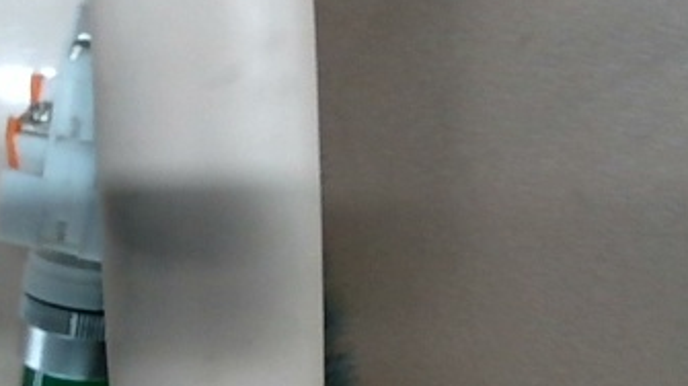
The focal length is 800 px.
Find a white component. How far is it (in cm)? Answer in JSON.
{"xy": [202, 5], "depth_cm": 13.0}
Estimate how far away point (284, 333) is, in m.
0.138
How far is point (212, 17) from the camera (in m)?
0.131
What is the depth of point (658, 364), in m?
0.171
